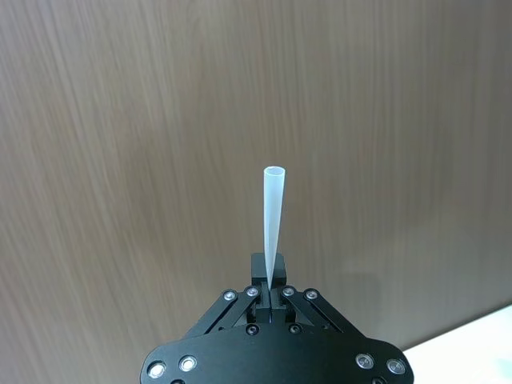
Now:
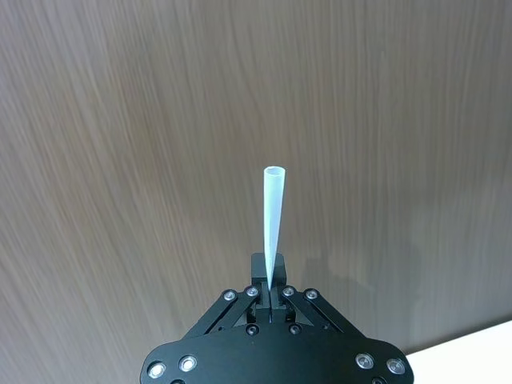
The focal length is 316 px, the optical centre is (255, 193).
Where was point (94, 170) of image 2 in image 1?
[101, 240]
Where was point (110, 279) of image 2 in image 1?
[108, 323]
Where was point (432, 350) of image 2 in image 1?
hidden
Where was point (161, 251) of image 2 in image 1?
[150, 299]
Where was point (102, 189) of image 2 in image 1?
[107, 253]
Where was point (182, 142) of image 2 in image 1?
[168, 217]
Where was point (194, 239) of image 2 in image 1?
[176, 288]
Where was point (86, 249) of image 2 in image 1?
[91, 300]
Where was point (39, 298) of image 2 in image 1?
[48, 343]
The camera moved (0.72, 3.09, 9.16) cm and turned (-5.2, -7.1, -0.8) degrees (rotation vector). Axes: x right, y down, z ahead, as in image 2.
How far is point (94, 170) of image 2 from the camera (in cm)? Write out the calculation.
Same point in image 1: (101, 240)
Lens distortion: small
Without the rotation = (101, 240) rotated by (5.2, 7.1, 0.8) degrees = (148, 208)
Parallax in x = 148 − 94 = 54 px
Pixels from centre = 148 − 255 = -107 px
Depth = (focal length × move right − pixels from centre × move ahead) / parallax = (316 × 0.72 − (-107) × 9.16) / 54 = (227.52 − (-980.12)) / 54 = 1207.64 / 54 = 22.4 cm
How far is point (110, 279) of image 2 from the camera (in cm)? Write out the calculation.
Same point in image 1: (108, 323)
Lens distortion: small
Without the rotation = (108, 323) rotated by (5.2, 7.1, 0.8) degrees = (156, 284)
Parallax in x = 156 − 110 = 46 px
Pixels from centre = 156 − 255 = -99 px
Depth = (focal length × move right − pixels from centre × move ahead) / parallax = (316 × 0.72 − (-99) × 9.16) / 46 = (227.52 − (-906.84)) / 46 = 1134.36 / 46 = 24.7 cm
